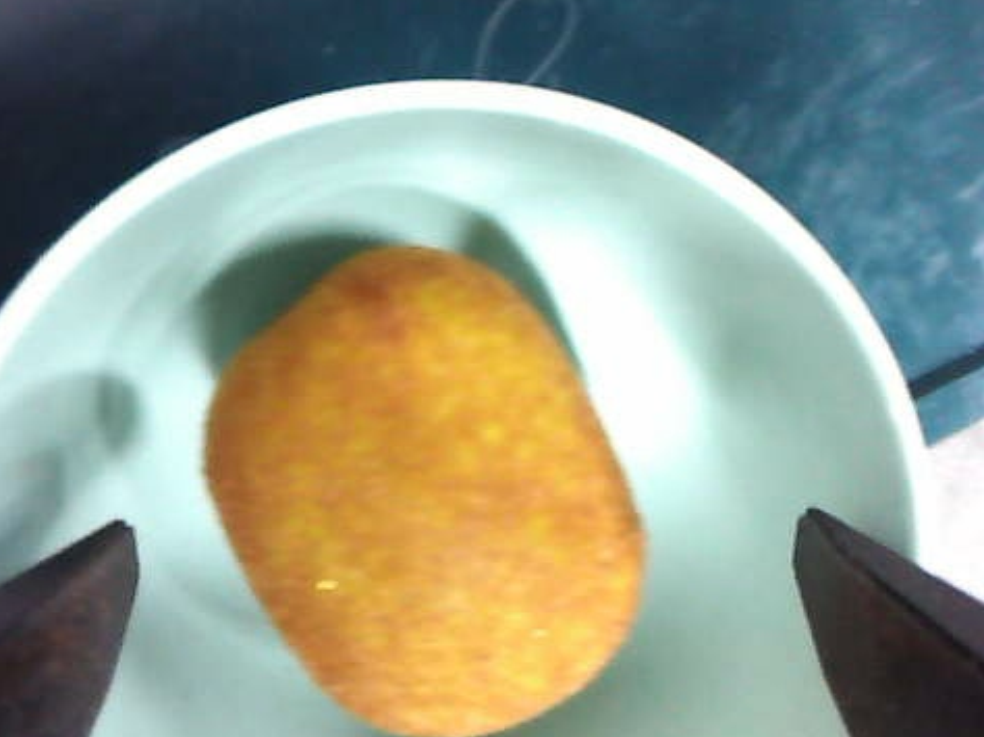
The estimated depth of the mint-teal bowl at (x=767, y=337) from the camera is 13.5 centimeters.
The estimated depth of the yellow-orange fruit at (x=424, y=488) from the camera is 12.3 centimeters.
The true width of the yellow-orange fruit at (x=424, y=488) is 5.4 centimeters.
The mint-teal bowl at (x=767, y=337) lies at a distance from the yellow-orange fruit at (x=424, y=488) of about 5.3 centimeters.
